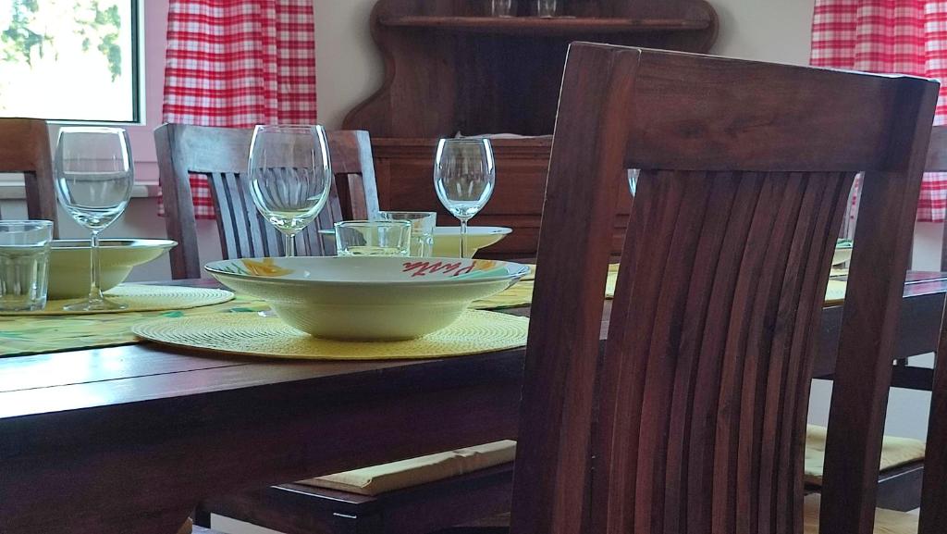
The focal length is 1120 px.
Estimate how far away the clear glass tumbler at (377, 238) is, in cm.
104.7
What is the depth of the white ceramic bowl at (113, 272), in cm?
115.9
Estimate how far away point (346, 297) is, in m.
0.817
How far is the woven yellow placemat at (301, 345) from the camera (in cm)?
85.8
